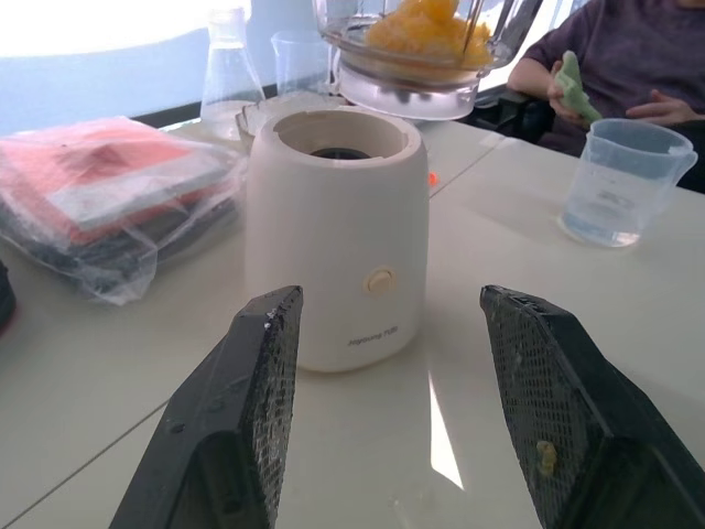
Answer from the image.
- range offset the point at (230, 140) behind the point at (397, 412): 29.8 centimeters
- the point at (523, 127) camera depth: 102.0 centimeters
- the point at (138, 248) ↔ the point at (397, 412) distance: 23.6 centimeters
